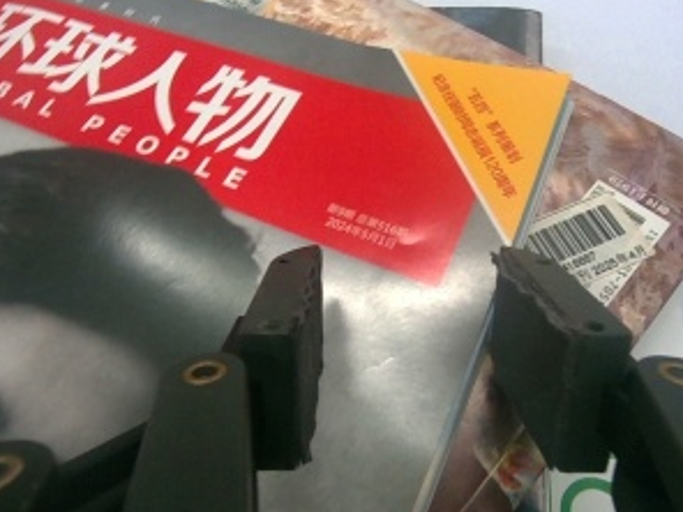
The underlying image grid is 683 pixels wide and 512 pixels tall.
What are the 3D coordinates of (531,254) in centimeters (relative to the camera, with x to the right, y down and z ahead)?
(3.5, 0.0, 9.1)

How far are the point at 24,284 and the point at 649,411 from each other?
0.113m

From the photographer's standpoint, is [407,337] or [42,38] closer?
[407,337]

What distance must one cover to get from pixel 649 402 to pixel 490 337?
4.2 centimetres

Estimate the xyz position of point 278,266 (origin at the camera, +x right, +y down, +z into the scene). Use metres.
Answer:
(-0.011, 0.002, 0.086)

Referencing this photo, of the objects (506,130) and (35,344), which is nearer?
(35,344)

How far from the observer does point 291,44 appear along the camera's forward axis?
0.502ft

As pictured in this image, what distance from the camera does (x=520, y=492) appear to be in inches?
3.74

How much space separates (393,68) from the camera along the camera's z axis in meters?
0.145

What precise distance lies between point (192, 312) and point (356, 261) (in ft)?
0.127

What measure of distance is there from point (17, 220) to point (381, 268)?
0.271 feet

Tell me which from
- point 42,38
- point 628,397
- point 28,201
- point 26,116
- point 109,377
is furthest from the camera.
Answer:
point 42,38

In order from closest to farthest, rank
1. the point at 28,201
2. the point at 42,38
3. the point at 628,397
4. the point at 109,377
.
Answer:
the point at 628,397 → the point at 109,377 → the point at 28,201 → the point at 42,38

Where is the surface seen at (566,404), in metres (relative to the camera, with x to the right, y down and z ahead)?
(0.032, 0.021, 0.069)

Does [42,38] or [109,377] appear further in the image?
[42,38]

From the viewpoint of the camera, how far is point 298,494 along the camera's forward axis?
0.084 metres

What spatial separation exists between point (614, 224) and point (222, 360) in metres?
0.099

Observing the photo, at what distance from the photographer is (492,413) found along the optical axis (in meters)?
0.102

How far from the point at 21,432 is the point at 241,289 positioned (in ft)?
0.150

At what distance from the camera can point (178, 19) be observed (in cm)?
16.2

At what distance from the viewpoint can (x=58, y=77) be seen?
0.155 meters

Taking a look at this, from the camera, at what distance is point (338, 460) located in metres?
0.088

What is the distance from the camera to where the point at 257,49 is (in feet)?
0.502
